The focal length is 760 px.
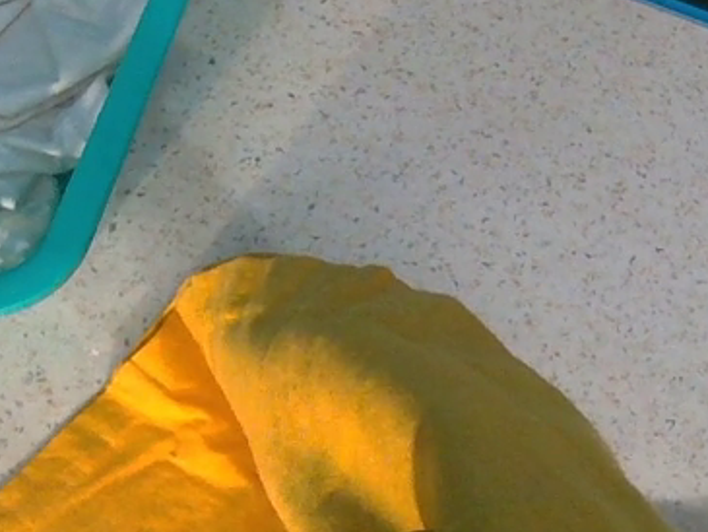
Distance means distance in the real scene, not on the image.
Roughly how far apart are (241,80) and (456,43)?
0.125 m

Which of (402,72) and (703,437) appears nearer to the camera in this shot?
(703,437)

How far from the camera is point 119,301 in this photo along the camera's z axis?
0.363 m

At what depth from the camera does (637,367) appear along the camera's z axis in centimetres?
38.3

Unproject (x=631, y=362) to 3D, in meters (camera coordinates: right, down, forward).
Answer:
(0.147, 0.051, 0.384)

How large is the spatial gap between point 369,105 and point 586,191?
5.11 inches

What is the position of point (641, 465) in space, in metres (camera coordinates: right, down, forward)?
(0.145, 0.101, 0.365)

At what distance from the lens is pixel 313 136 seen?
1.330 feet

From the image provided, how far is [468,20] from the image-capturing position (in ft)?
1.462

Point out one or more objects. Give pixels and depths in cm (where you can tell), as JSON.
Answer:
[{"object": "mustard-orange t-shirt", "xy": [383, 476]}, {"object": "teal basket", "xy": [144, 88], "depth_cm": 28.8}]

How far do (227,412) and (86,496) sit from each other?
0.067m

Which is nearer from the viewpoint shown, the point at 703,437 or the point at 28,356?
the point at 28,356

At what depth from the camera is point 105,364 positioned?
0.352 meters

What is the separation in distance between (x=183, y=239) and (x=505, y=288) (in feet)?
0.535

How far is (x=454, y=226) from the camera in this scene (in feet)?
1.306

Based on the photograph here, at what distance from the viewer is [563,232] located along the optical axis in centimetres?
40.5

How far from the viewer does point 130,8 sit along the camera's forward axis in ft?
1.223

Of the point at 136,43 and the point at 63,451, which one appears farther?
the point at 63,451
